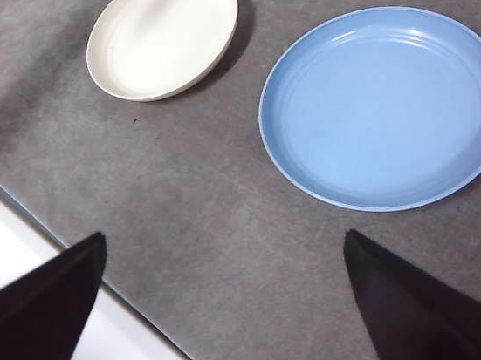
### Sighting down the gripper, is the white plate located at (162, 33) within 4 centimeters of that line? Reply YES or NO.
NO

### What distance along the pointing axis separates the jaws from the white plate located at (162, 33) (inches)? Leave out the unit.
16

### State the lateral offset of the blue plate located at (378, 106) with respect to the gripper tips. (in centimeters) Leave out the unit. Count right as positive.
14

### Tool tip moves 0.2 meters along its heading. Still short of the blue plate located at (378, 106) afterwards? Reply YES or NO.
YES

